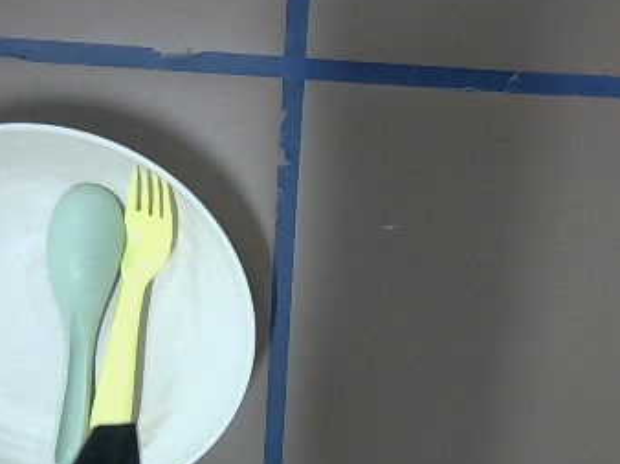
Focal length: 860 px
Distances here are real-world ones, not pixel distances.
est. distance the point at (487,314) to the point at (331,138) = 12 cm
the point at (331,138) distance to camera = 40 cm
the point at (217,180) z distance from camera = 41 cm
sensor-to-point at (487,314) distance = 43 cm
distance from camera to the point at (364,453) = 46 cm
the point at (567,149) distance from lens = 40 cm
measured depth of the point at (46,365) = 44 cm
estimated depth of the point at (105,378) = 43 cm
